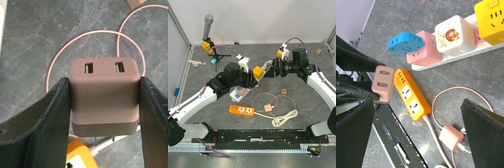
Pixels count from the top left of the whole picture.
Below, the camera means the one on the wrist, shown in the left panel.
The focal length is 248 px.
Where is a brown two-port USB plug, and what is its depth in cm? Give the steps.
Position in the image: (104, 96)
Edges: (105, 57), (105, 136)
Apparent span = 136 - 57 = 79 px
Physical span ≈ 4.7 cm
Distance = focal length · physical span / apparent span = 248 · 4.7 / 79 = 14.8 cm
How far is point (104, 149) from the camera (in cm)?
35.8
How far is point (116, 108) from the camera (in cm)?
14.1
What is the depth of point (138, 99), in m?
0.141
